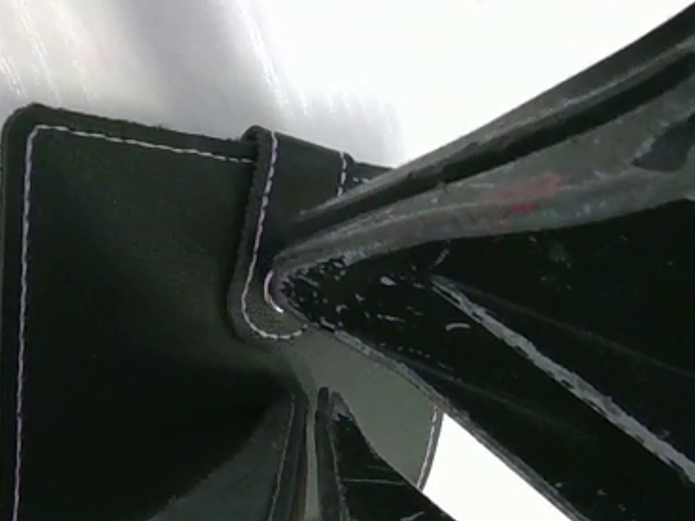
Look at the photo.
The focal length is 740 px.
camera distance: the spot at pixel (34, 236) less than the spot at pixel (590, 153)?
no

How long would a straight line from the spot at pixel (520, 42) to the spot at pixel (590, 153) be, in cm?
about 13.5 centimetres

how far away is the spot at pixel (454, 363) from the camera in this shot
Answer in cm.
about 11.8 centimetres

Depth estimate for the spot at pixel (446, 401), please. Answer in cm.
about 11.8 centimetres

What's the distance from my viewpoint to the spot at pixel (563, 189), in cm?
about 8.2 centimetres

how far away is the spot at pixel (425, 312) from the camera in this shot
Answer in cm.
about 11.3 centimetres

